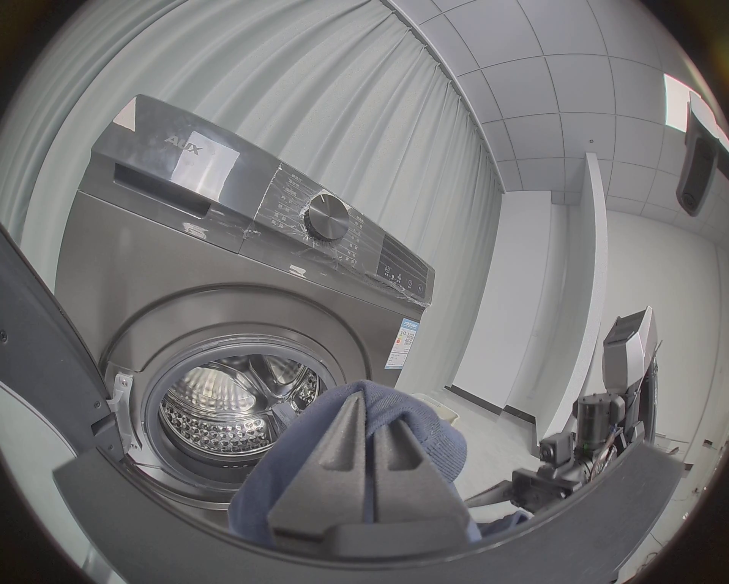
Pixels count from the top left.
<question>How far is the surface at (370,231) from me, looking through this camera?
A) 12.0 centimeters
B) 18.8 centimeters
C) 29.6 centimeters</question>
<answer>C</answer>
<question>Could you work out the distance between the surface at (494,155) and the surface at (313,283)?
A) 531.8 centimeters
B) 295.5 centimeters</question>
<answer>B</answer>
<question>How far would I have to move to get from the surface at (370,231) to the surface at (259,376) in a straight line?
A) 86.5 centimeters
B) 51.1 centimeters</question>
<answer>B</answer>
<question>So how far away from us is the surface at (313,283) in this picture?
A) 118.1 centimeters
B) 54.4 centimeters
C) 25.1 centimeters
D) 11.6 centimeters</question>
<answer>C</answer>
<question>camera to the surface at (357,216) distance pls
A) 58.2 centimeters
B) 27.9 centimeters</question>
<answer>B</answer>
